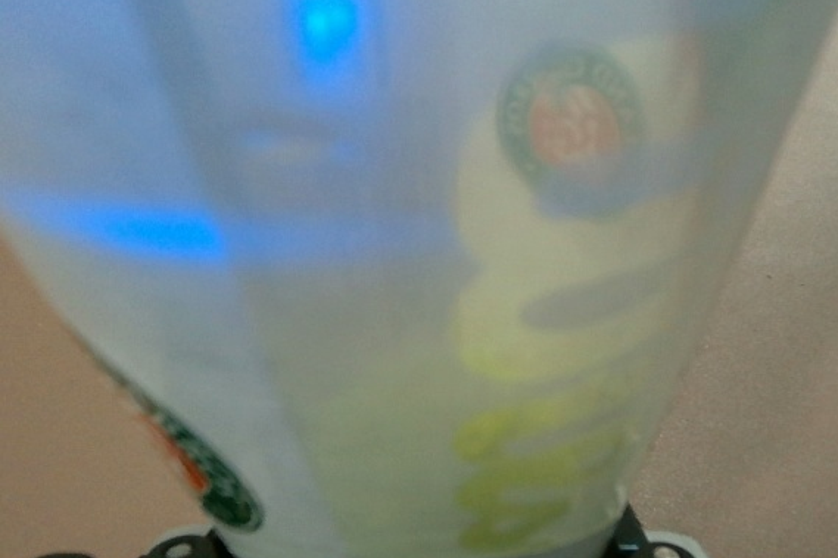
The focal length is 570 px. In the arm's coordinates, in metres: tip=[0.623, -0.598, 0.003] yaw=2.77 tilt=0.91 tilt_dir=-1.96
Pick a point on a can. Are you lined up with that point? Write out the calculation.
Can: pixel (441, 304)
Going straight down, the gripper lands at: (440, 510)
Offset right in the image ≈ 0.004 m
Offset up in the image ≈ -0.010 m, ignoring height (the point only appears above the landing spot because of the viewpoint)
Image right, in the arm's axes = (cos(yaw), sin(yaw)) = (cos(2.77), sin(2.77)) = (-0.932, 0.363)
Image up, in the arm's axes = (-sin(yaw), cos(yaw)) = (-0.363, -0.932)
Move = offset right × image right + offset up × image up = 0.004 × (-0.932, 0.363) + (-0.010) × (-0.363, -0.932) = (0.000, 0.011) m
Target = tip + move = (0.623, -0.598) + (0.000, 0.011) = (0.623, -0.587) m
Length of the move = √(0.000² + 0.011²) = 0.011 m
Lined up (within 0.02 m)? 0.011 < 0.02, so yes
